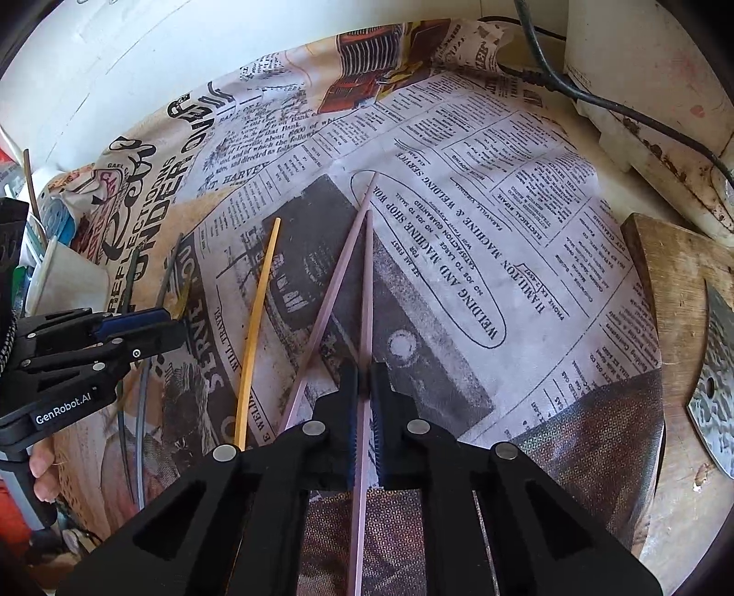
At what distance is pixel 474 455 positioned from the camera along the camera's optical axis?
6.4 centimetres

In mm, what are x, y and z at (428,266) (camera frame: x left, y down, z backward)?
(-35, -18, -137)

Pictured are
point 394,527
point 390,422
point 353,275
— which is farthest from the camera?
point 353,275

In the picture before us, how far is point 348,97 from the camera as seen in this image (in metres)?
0.209

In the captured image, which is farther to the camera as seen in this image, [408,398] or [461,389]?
[461,389]

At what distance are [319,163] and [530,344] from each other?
173mm

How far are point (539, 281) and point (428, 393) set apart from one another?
0.077 metres

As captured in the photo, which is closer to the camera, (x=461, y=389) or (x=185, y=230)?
(x=461, y=389)

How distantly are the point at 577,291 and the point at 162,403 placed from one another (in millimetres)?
261

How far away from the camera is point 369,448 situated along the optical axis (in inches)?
4.53

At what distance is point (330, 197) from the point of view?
0.167 m

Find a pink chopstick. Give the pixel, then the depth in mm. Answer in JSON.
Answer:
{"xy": [367, 298], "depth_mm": 137}

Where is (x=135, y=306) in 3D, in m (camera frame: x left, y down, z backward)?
(0.196, 0.003, -0.192)

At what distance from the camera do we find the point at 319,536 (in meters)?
0.105

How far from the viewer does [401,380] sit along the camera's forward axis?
122 mm

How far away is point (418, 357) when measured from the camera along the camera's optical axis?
0.407 ft

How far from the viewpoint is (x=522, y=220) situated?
13.2 centimetres

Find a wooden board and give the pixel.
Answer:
(678,293)

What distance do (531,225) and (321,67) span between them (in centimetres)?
26.2
